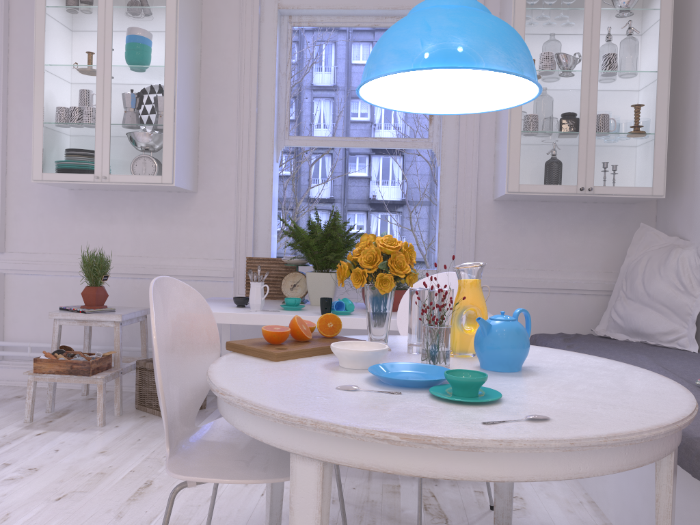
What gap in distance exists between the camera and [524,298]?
11.8 ft

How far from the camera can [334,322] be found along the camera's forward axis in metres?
1.83

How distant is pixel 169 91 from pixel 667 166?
2.81m

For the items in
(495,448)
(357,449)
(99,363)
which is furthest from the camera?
(99,363)

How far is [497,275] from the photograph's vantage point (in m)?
3.61

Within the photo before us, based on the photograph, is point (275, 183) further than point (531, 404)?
Yes

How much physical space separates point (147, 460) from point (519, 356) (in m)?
1.77

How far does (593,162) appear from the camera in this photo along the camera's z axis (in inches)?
125

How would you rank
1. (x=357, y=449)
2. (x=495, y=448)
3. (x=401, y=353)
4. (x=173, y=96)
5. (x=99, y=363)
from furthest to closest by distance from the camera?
(x=173, y=96), (x=99, y=363), (x=401, y=353), (x=357, y=449), (x=495, y=448)

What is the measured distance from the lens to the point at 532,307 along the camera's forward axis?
142 inches

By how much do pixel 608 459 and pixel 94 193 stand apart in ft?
11.5

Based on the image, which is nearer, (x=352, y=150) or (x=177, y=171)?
(x=177, y=171)

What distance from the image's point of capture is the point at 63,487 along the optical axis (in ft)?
7.40

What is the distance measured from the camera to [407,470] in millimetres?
1003

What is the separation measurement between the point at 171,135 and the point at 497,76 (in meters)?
1.96

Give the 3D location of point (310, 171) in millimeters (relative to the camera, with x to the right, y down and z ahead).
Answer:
(-357, -814, 5407)

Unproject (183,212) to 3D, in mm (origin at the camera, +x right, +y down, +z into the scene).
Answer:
(-1027, -306, 3739)

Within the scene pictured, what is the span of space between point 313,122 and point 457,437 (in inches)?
122

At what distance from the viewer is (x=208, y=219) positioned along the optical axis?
3.73m

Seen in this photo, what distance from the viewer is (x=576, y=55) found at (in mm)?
3170

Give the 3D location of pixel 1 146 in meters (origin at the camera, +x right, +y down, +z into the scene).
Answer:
(-2.16, -0.72, 3.76)

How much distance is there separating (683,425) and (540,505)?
1263 millimetres
